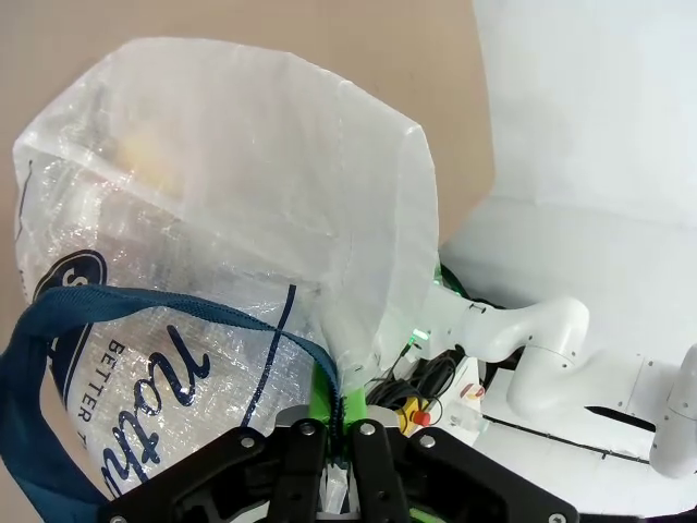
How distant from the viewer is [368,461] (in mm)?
86

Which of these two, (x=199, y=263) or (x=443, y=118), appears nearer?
(x=199, y=263)

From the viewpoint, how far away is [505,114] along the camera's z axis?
926mm

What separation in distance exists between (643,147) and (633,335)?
23.23 inches

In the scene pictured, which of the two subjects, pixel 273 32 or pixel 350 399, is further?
pixel 273 32

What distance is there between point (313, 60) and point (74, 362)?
0.353 m

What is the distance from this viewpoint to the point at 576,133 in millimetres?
816

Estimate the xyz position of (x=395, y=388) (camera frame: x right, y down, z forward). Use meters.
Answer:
(0.095, 0.243, 0.764)

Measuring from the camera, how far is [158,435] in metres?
0.144

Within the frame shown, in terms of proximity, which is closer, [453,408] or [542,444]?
[453,408]

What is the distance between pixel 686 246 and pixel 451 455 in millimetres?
1074

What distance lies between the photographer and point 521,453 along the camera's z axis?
48.60 inches

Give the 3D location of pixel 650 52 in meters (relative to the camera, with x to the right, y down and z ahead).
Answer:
(0.631, -0.446, 0.561)

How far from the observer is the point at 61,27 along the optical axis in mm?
195

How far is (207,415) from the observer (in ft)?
0.496

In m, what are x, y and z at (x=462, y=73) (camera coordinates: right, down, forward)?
(0.187, -0.317, 0.579)

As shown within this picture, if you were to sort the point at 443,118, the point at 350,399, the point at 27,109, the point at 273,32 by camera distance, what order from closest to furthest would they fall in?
the point at 350,399 → the point at 27,109 → the point at 273,32 → the point at 443,118

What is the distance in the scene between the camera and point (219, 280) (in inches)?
6.56

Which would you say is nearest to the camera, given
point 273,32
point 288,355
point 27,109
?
point 288,355

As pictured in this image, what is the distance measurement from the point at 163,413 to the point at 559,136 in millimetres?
1008

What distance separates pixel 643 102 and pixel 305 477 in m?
0.959

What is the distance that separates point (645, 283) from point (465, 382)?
594mm

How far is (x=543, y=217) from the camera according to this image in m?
1.030
